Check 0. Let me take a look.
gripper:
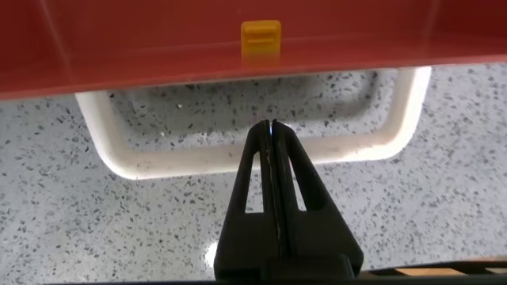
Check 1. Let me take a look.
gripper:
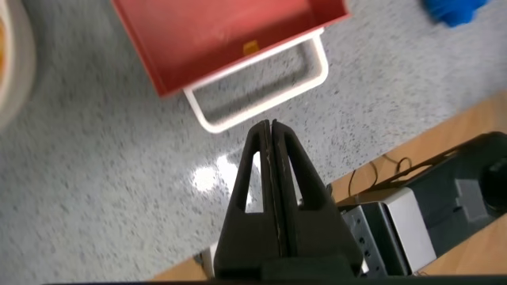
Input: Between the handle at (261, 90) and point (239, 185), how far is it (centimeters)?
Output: A string stretched from point (239, 185) to the handle at (261, 90) would measure 21.5 centimeters.
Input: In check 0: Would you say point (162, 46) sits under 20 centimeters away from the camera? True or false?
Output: True.
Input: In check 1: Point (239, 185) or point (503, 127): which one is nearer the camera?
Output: In the comparison between point (239, 185) and point (503, 127), the closer to the camera is point (239, 185).
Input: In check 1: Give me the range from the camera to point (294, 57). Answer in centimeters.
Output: The distance between the lens and point (294, 57) is 29.8 centimeters.
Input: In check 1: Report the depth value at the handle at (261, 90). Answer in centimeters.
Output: The distance from the camera to the handle at (261, 90) is 29.5 centimeters.
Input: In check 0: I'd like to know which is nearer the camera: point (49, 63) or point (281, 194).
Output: Between point (281, 194) and point (49, 63), the nearer to the camera turns out to be point (281, 194).
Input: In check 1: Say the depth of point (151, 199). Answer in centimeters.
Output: The distance from the camera to point (151, 199) comes out to 28.4 centimeters.
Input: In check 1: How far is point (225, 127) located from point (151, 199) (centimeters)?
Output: The straight-line distance between point (225, 127) and point (151, 199) is 11.9 centimeters.
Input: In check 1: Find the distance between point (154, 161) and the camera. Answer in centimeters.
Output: Point (154, 161) lies at roughly 27.8 centimeters from the camera.
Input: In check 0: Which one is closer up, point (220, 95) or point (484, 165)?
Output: Between point (220, 95) and point (484, 165), the one more in the foreground is point (220, 95).
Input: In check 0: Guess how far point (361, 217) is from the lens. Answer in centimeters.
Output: By my estimate, point (361, 217) is 19.0 centimeters from the camera.
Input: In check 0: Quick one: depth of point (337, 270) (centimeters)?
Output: The distance from the camera to point (337, 270) is 6.1 centimeters.
